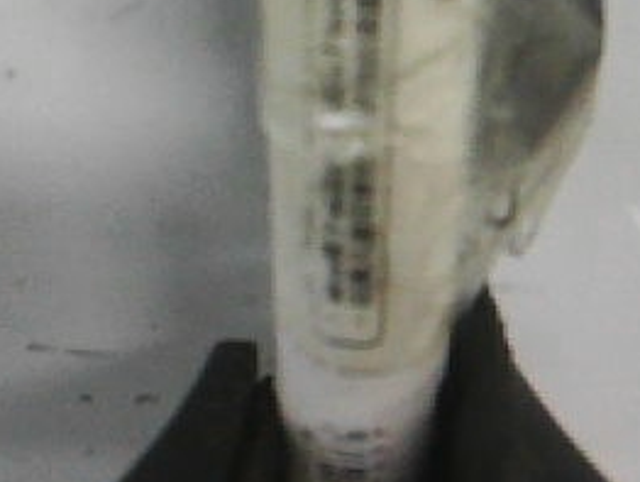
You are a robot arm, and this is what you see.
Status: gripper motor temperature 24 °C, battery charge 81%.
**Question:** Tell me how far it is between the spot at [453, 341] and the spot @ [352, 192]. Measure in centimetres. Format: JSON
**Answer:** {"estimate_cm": 2.9}

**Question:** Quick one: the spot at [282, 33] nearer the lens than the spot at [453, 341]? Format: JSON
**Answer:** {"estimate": true}

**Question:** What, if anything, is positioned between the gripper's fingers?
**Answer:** A pale, elongated object with blurry dark printing is between the gripper's fingers.

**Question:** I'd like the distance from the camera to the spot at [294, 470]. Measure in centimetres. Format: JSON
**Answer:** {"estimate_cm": 11.2}

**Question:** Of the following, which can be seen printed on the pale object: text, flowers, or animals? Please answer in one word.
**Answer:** Text

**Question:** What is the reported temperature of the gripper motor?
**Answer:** The reported gripper motor temperature is 24 °C.

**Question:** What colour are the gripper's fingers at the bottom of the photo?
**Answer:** The gripper's fingers are black.

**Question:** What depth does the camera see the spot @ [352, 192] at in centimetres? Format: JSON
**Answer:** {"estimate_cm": 9.2}

